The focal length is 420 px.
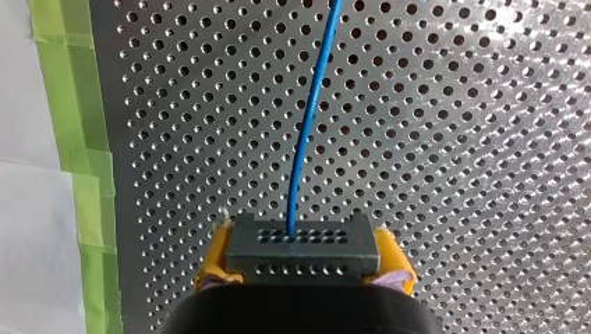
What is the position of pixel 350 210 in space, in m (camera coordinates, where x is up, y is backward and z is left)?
(-0.031, -0.400, -0.051)

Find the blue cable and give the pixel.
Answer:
(307, 125)

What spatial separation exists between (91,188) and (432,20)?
0.342 metres

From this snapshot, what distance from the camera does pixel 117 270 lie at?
44.7 cm

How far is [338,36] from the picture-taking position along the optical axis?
33.4cm

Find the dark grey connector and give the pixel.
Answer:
(303,245)

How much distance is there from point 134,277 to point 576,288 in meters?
0.454

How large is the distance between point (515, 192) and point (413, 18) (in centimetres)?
18.2

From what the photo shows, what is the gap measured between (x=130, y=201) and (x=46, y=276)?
0.487 ft

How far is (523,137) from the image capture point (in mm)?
359

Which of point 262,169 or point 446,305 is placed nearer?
point 262,169

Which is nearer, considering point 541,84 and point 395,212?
point 541,84

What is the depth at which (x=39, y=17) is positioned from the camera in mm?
344

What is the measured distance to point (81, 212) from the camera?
1.378 ft

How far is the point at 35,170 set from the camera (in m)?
0.404

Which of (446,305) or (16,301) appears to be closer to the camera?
(446,305)

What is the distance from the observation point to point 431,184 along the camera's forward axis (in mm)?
383

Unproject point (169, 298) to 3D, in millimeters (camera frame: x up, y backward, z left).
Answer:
(-131, -459, 139)

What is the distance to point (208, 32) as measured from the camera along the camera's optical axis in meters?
0.340
